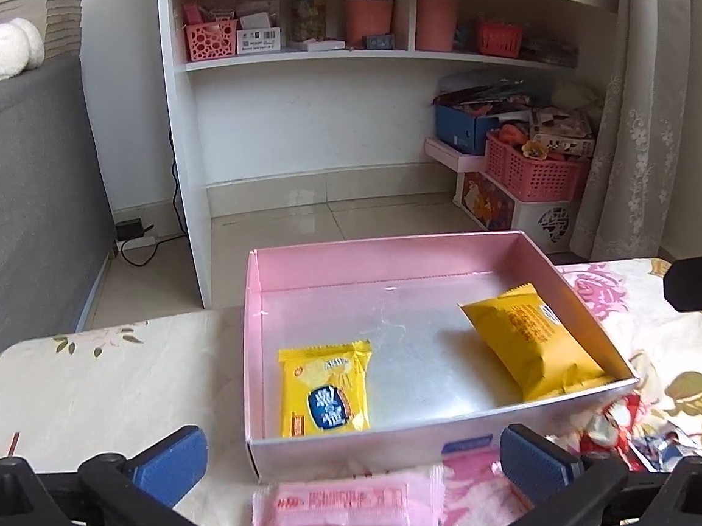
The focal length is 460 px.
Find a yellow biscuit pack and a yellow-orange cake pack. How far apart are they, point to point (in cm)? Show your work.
Yellow biscuit pack: pixel (325, 394), depth ≈ 28.4 cm
Yellow-orange cake pack: pixel (531, 348), depth ≈ 28.7 cm
Gap across the image ≈ 13.9 cm
Depth gap = 28.7 - 28.4 = 0.3 cm
Straight-line distance = sqrt(gap across the image^2 + depth gap^2) = sqrt(13.9^2 + 0.3^2) = 13.9 cm
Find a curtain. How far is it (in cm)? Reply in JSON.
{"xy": [643, 93], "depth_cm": 65.2}
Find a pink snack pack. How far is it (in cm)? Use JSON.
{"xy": [351, 512], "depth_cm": 21.8}
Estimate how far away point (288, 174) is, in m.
1.182
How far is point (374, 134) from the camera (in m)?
1.174
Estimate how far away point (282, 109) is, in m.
1.061
